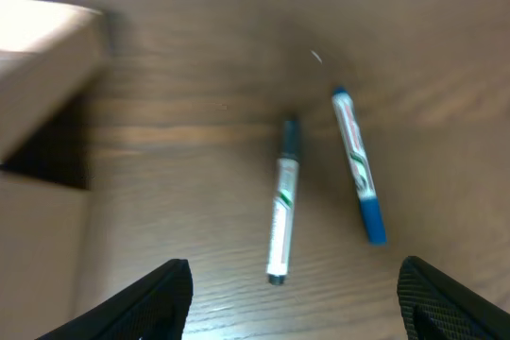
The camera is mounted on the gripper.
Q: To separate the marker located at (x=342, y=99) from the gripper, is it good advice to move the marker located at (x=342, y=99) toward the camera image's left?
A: no
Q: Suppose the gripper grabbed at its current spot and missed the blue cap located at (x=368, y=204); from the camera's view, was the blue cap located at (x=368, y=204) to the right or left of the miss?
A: right
